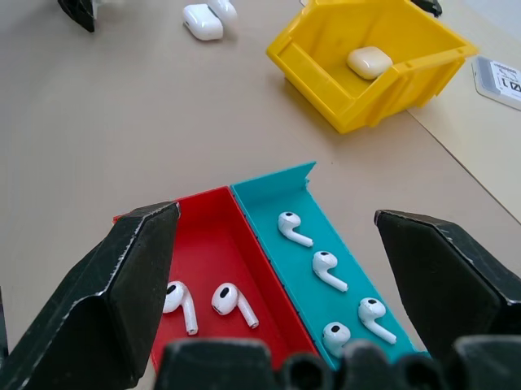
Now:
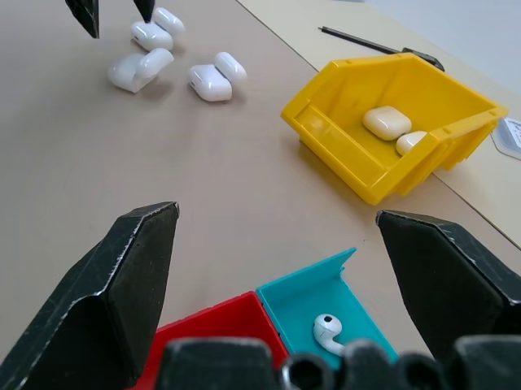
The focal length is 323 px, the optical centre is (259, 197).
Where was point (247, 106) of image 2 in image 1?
[237, 44]
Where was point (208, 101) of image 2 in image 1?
[202, 40]
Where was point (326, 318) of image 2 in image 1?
[287, 214]
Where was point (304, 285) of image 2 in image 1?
[273, 190]
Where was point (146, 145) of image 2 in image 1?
[144, 78]
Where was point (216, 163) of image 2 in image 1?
[206, 95]
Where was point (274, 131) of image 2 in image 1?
[261, 68]
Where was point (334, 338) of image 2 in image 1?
[294, 229]
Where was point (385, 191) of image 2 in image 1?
[350, 119]
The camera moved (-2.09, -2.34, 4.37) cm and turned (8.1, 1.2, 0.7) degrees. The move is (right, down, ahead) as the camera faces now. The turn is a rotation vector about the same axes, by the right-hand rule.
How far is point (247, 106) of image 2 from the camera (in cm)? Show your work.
Match in image 1: (237, 44)
Lens distortion: small
With the camera's turn undone = (237, 44) rotated by (-8.1, -1.2, -0.7) degrees = (230, 97)
Parallax in x = 230 - 247 = -17 px
Pixels from centre = 230 - 259 = -29 px
Depth = (focal length × move right - pixels from centre × move ahead) / parallax = (323 × (-2.09) - (-29) × 4.37) / (-17) = (-675.07 - (-126.73)) / (-17) = -548.34 / (-17) = 32.3 cm
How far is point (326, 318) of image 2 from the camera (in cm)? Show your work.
Match in image 1: (287, 214)
Lens distortion: small
With the camera's turn undone = (287, 214) rotated by (-8.1, -1.2, -0.7) degrees = (281, 260)
Parallax in y = 260 - 318 = -58 px
Pixels from centre = 260 - 197 = 63 px
Depth = (focal length × move down - pixels from centre × move ahead) / parallax = (323 × (-2.34) - 63 × 4.37) / (-58) = (-755.82 - 275.31) / (-58) = -1031.13 / (-58) = 17.8 cm
